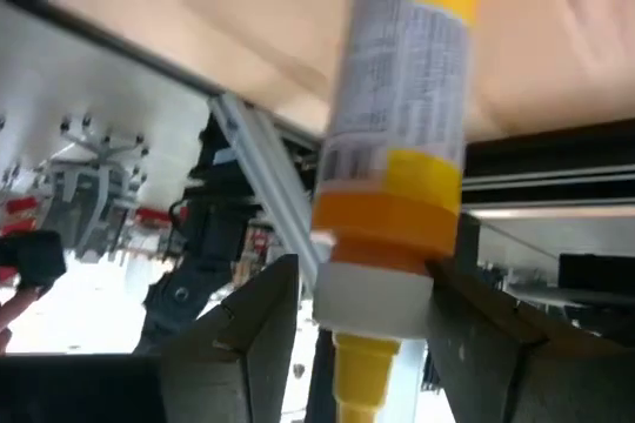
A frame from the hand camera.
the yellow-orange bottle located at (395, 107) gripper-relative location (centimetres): 0.6 to the right, 4.6 up, 0.1 back
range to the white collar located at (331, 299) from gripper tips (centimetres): 2.2
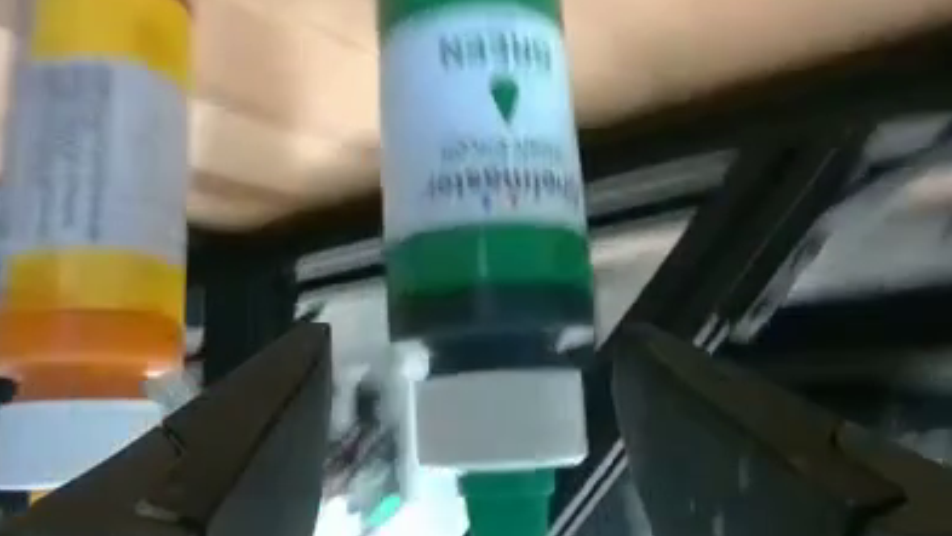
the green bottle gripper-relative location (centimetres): 0.0 to the left, 1.4 up, 2.2 forward
